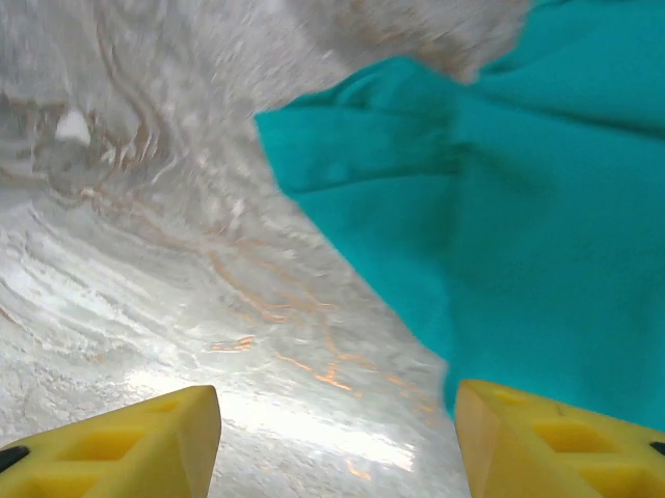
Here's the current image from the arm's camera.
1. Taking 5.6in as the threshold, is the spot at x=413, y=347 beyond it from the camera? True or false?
True
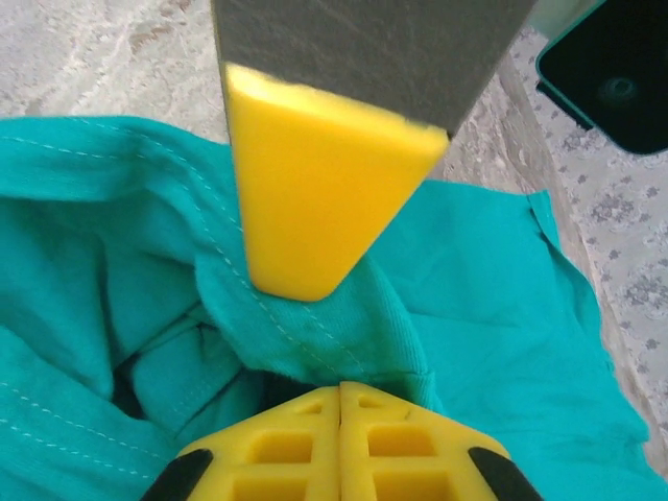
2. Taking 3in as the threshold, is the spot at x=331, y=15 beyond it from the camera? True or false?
False
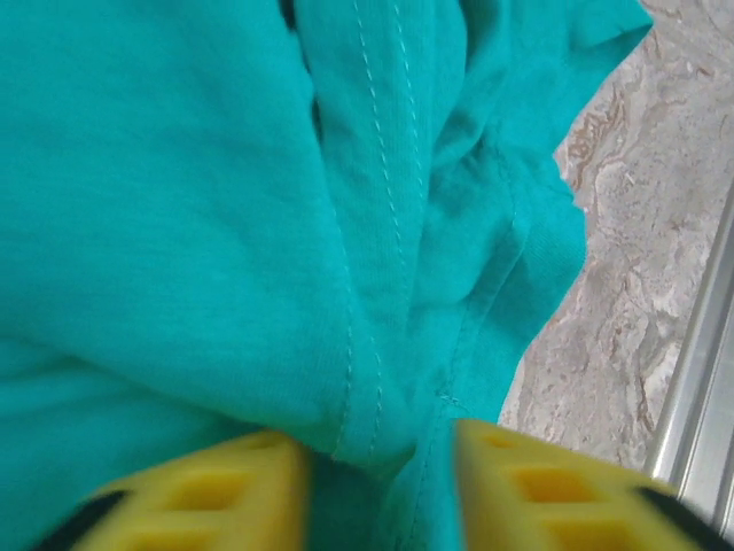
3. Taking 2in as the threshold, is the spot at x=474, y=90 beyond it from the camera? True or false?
True
